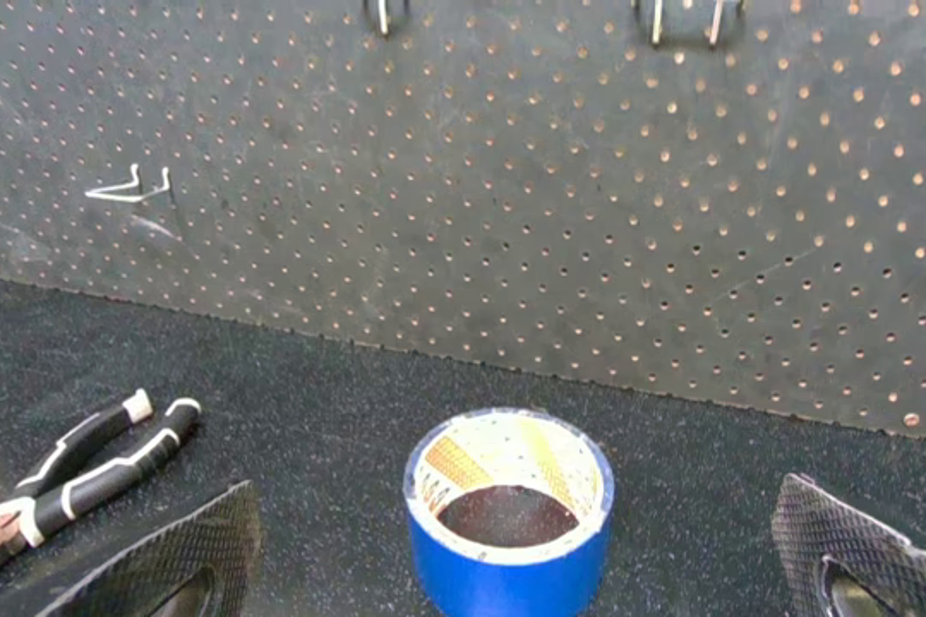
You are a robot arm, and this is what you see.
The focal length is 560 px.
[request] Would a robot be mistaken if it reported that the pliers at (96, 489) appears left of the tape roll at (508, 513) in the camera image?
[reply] no
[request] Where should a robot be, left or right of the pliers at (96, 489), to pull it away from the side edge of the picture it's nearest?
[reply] right
